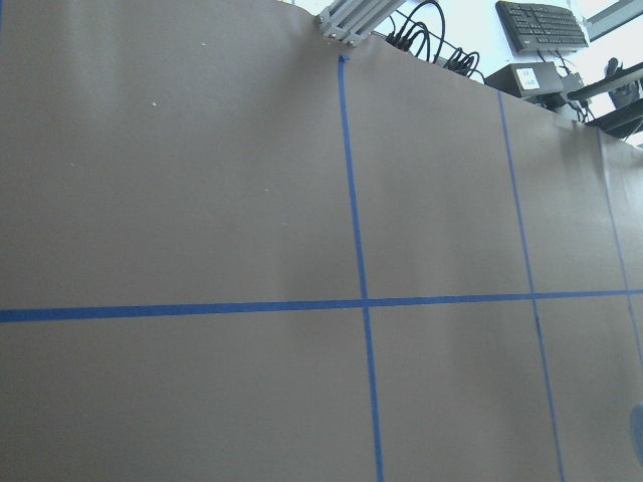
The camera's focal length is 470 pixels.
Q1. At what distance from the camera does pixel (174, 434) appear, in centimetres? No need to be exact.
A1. 42 centimetres.

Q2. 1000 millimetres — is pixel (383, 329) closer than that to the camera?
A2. Yes.

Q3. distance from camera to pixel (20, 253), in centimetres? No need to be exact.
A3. 38 centimetres.

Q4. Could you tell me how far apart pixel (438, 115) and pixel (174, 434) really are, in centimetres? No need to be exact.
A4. 60 centimetres.

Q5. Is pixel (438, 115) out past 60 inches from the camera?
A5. No.

